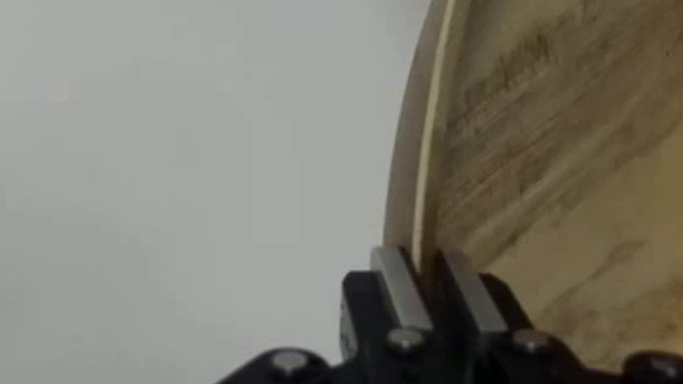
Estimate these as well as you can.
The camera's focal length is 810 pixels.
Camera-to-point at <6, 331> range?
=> Looking through the camera, the point at <6, 331> is about 31.4 cm away.
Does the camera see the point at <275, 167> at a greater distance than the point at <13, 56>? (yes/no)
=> yes
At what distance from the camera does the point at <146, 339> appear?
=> In this image, the depth of the point at <146, 339> is roughly 34.2 cm.
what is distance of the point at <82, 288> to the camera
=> From where the picture was taken, the point at <82, 288> is about 32.6 cm away.
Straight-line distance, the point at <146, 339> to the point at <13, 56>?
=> Between the point at <146, 339> and the point at <13, 56>, the distance is 12.9 cm.
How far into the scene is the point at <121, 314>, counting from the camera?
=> The picture puts the point at <121, 314> at a depth of 33.6 cm.
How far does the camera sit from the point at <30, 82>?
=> The z-distance from the camera to the point at <30, 82> is 30.5 cm.
